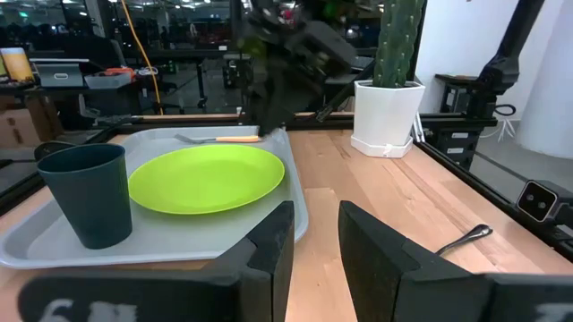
the cup seen at (82, 171) / the tray seen at (170, 237) distance = 12.3 cm
the cup seen at (82, 171) span = 11.8 cm
